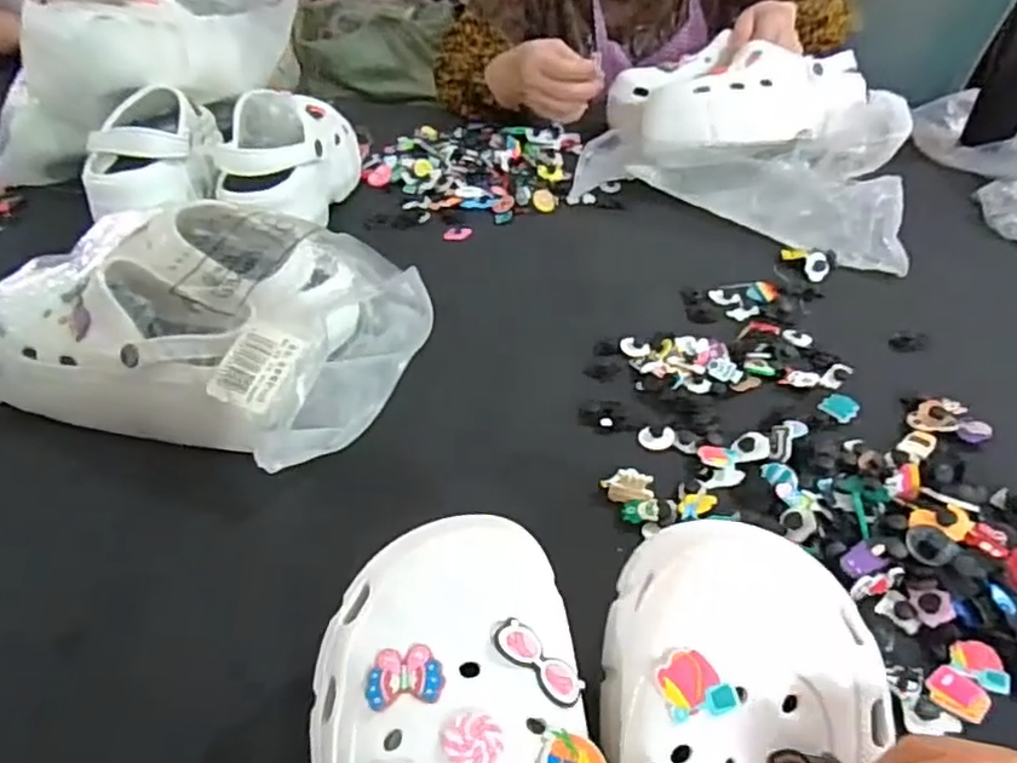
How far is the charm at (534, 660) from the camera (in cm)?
28.1
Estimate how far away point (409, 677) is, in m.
0.279
